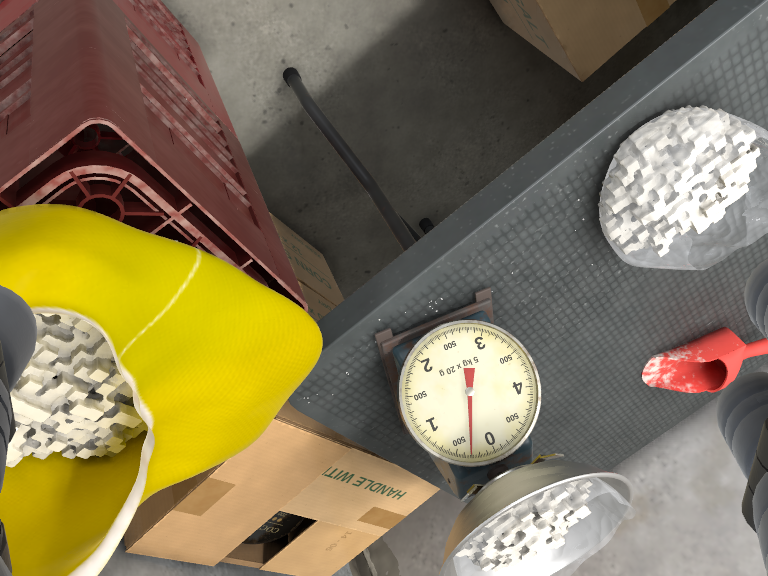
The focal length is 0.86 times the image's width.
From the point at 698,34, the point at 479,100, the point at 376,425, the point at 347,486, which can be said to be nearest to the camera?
the point at 698,34

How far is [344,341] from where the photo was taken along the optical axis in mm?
750

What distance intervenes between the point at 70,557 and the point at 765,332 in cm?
60.7

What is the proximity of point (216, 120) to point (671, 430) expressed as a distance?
959 mm

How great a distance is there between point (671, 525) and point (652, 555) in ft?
0.201

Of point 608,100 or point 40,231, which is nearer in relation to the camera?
point 40,231

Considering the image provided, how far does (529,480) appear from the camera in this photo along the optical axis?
640mm

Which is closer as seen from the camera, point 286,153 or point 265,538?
point 265,538

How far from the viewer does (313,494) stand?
1.005 meters

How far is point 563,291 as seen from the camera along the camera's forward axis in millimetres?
835

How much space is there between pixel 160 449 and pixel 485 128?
1.186 metres

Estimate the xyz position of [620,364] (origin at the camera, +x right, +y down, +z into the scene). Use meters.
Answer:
(0.357, 0.116, 1.004)

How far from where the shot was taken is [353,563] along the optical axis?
143.6cm

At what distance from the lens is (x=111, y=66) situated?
60.5cm

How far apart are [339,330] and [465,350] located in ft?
0.471

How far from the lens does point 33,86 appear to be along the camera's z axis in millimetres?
605

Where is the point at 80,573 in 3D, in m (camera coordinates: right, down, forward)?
(-0.249, 0.234, 0.544)

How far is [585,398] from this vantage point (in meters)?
1.033

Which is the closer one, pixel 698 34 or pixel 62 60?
pixel 62 60

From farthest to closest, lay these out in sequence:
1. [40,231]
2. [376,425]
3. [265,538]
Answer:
[265,538], [376,425], [40,231]

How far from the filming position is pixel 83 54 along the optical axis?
591mm

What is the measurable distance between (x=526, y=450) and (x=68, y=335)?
495mm

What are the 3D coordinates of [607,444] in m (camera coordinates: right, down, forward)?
(0.393, 0.275, 1.168)
